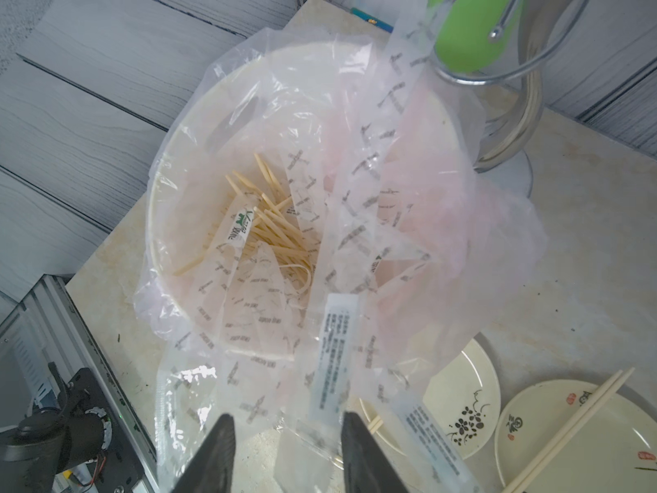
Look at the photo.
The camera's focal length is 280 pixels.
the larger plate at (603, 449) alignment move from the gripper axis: 309 mm right; 188 mm down
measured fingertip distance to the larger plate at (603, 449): 378 mm
